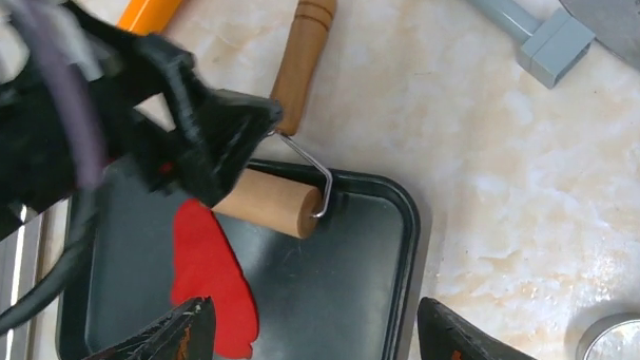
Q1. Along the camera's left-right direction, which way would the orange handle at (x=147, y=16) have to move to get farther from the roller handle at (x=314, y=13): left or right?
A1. Left.

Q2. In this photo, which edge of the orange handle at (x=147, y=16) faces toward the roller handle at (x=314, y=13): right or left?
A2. Right.

